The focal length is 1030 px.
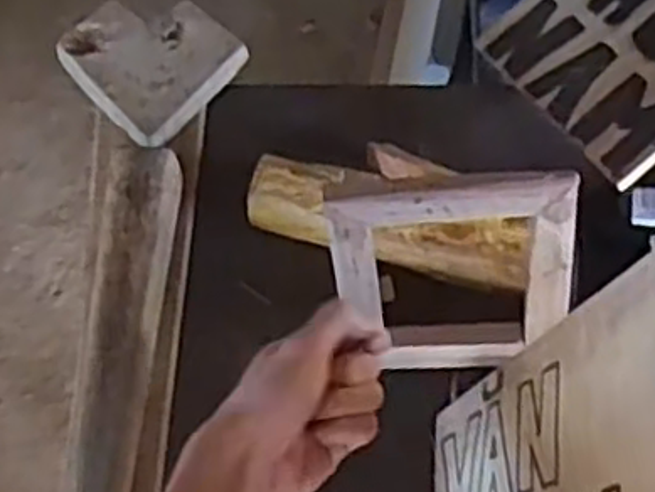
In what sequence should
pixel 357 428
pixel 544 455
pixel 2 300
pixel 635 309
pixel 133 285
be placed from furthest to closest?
pixel 2 300 → pixel 133 285 → pixel 357 428 → pixel 544 455 → pixel 635 309

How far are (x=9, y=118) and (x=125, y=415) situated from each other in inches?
43.37

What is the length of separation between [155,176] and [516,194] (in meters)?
0.256

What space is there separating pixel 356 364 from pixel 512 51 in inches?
12.61

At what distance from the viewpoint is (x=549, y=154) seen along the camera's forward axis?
2.459 feet

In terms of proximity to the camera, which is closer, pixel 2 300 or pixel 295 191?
pixel 295 191

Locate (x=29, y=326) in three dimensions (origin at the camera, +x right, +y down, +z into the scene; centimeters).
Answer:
(-43.7, 11.7, 150.6)

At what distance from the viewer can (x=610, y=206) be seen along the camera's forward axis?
0.729 metres

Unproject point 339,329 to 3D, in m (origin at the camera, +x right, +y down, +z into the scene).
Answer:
(0.007, 0.047, 0.590)

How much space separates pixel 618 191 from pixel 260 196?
25.1 cm

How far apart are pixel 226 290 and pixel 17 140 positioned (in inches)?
39.58

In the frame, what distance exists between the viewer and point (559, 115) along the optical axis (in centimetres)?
76.0

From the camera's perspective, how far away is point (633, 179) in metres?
0.723

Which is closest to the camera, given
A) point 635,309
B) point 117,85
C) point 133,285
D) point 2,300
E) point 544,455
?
point 635,309

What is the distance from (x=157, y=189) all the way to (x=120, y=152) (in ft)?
0.121

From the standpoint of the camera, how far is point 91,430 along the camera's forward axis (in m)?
0.639

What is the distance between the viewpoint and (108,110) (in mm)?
765

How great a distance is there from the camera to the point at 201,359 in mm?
720

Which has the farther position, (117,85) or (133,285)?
(117,85)

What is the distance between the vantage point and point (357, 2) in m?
1.642

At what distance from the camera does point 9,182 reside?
1.586m

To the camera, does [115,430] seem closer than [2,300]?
Yes

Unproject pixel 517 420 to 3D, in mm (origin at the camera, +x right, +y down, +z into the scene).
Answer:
(101, 93, 559)
